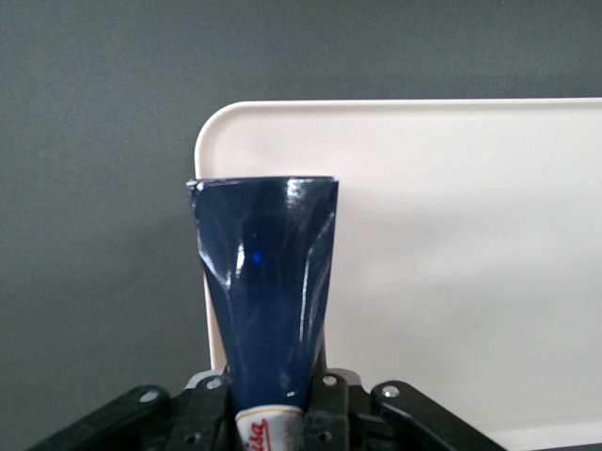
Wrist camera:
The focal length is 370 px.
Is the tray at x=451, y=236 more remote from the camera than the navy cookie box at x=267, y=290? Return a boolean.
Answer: true
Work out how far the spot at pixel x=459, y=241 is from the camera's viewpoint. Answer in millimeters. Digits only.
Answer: 265
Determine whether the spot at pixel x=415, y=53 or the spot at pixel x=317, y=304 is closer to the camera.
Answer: spot at pixel x=317, y=304
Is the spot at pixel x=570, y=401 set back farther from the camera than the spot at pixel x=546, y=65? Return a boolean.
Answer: true
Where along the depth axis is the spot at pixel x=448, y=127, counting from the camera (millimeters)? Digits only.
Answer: 250
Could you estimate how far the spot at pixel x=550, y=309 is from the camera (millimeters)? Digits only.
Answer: 282
